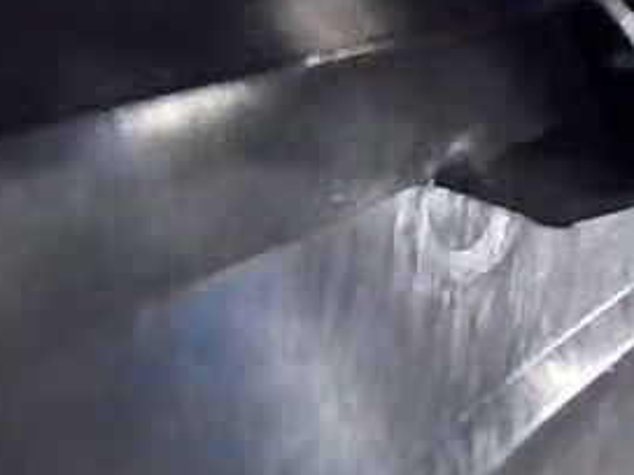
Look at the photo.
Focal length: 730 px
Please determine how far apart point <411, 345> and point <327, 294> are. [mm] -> approximately 16 millimetres
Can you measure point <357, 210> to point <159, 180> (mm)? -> approximately 26 millimetres
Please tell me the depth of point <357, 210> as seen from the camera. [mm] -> approximately 100 millimetres
